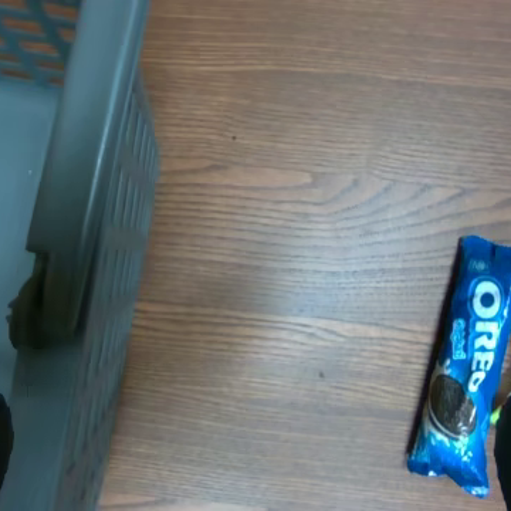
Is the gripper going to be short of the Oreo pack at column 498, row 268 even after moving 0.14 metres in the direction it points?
yes
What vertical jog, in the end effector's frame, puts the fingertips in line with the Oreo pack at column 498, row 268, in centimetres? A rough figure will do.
10 centimetres down
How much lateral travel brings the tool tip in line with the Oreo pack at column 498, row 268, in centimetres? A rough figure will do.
20 centimetres right
